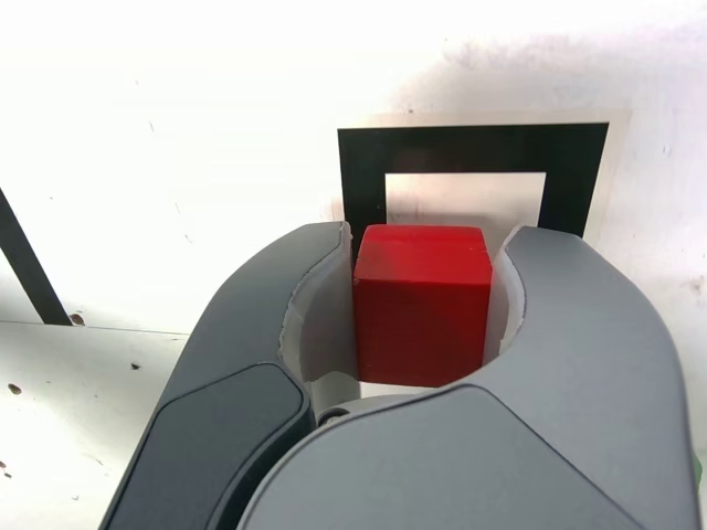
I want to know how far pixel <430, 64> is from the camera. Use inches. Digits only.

5.9

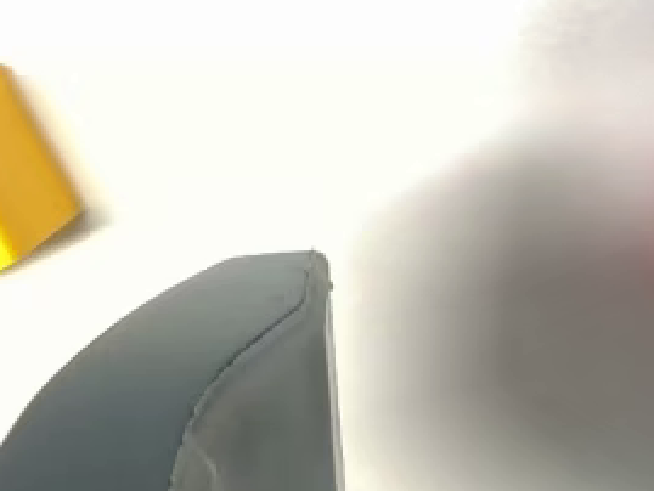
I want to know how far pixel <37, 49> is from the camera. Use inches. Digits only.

9.1

